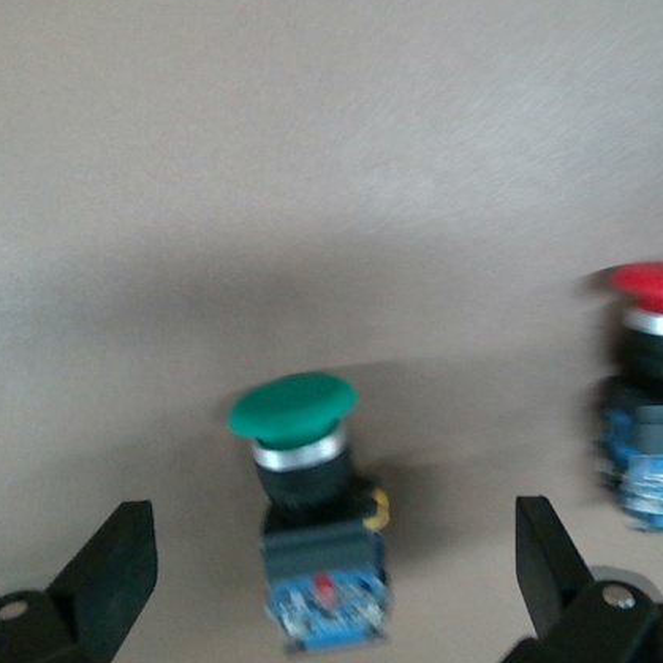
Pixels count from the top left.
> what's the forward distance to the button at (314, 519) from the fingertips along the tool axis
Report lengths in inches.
approximately 0.4 in
